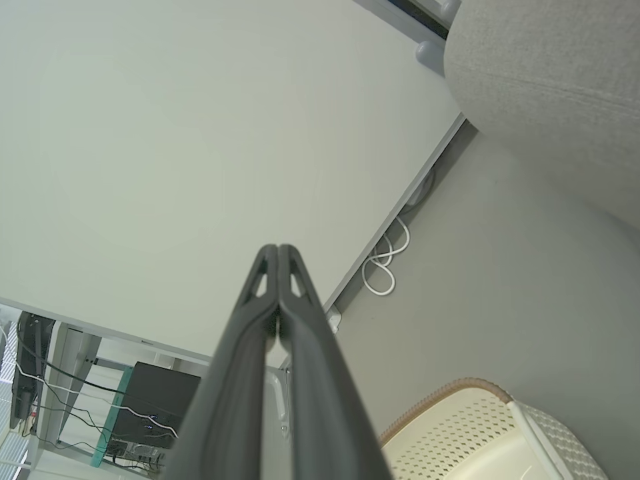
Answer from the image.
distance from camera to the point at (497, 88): 0.298 m
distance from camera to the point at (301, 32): 0.589 m
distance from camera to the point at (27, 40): 0.495 m
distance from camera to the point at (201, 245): 0.774 m
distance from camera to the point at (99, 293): 0.789 m
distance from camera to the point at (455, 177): 0.792 m
